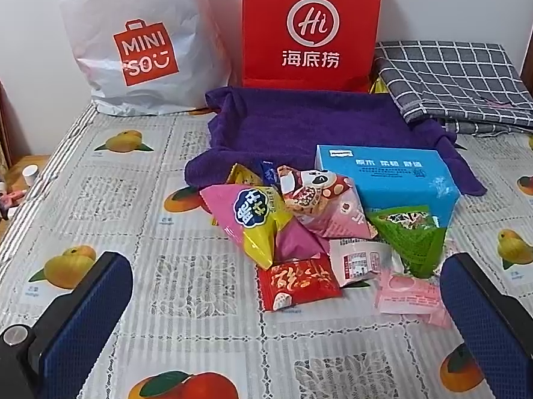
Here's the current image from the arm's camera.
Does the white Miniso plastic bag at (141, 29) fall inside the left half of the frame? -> Yes.
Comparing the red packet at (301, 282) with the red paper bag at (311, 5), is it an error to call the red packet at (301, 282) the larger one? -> Yes.
